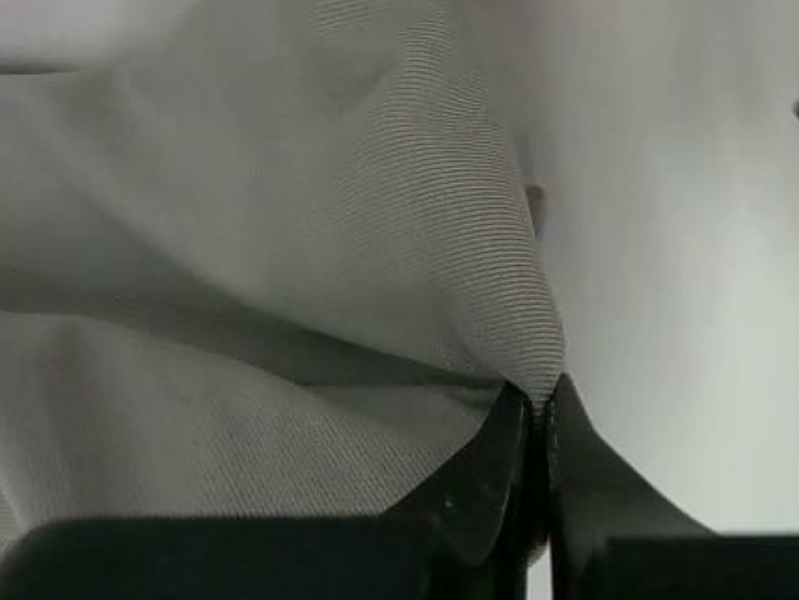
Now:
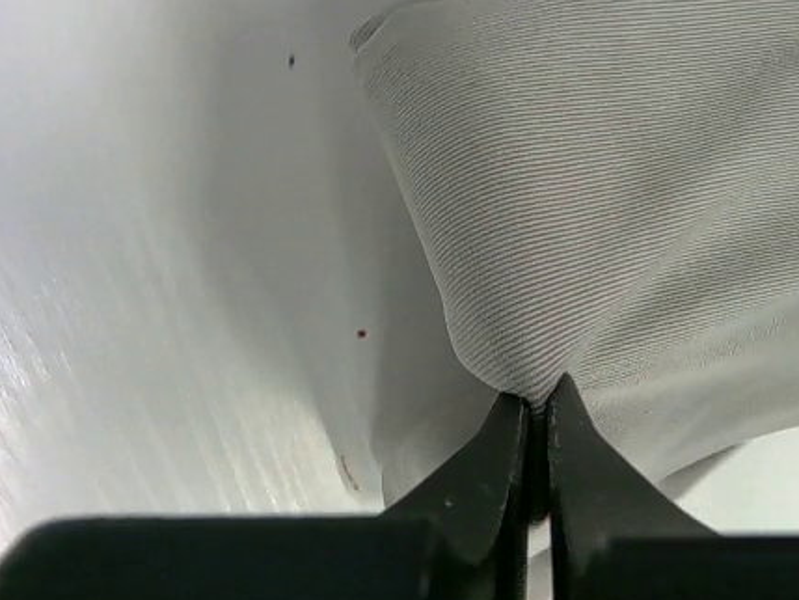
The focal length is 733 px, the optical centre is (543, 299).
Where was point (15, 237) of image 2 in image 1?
out of view
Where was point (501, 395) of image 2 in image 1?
on the gripper
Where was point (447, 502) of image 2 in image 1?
on the gripper
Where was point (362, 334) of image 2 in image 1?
out of view
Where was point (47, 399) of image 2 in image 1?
out of view
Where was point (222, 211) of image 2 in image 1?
out of view
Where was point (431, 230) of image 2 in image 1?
moved
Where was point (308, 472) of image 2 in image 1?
out of view
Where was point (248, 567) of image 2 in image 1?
on the gripper
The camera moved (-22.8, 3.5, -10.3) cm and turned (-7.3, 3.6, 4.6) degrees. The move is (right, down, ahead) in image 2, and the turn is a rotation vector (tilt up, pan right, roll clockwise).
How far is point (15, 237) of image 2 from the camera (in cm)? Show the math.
In image 1: out of view, so can't triangulate
Depth by eye ≈ 18.2 cm
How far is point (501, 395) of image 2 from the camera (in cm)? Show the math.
In image 1: it moves with the camera, so can't triangulate
Depth by eye ≈ 12.9 cm
